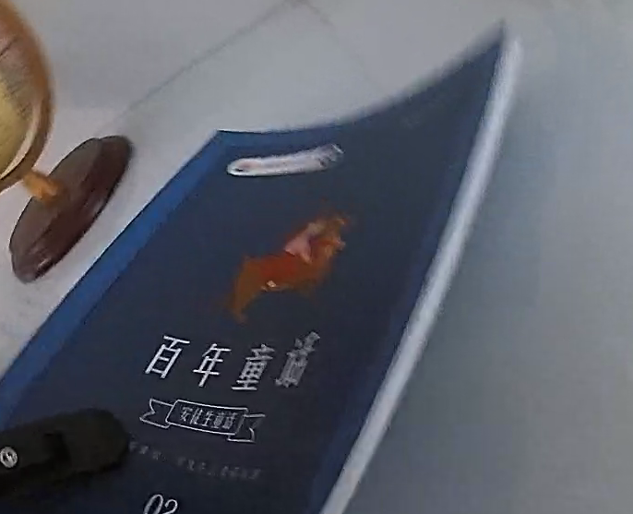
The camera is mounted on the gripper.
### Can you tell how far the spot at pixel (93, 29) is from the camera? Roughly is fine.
43 centimetres.

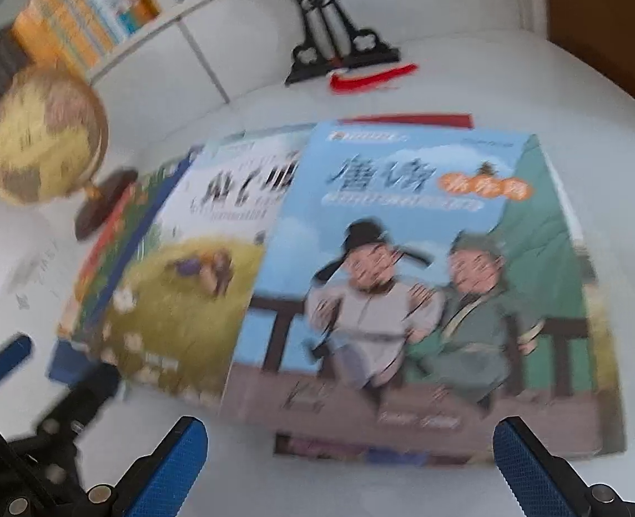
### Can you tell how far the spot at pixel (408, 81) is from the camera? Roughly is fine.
34 centimetres.

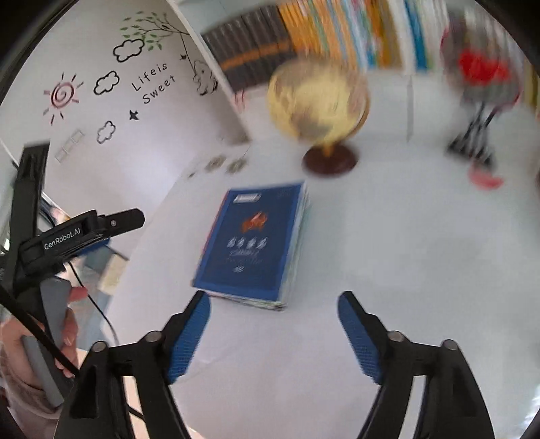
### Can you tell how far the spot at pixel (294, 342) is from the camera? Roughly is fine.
29 centimetres.

